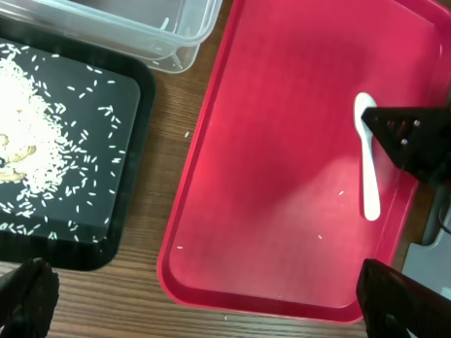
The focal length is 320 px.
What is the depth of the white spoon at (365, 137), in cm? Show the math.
Real size ≈ 15.7 cm
Edge pixels: (364, 93), (369, 219)
Size in the image = √((369 - 364)² + (219 - 93)²) = 126 px
Distance = focal length · real size / size in the image = 320 · 15.7 / 126 = 39.9 cm
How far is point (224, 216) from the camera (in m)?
0.342
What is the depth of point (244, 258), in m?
0.356
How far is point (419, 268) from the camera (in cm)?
41.5
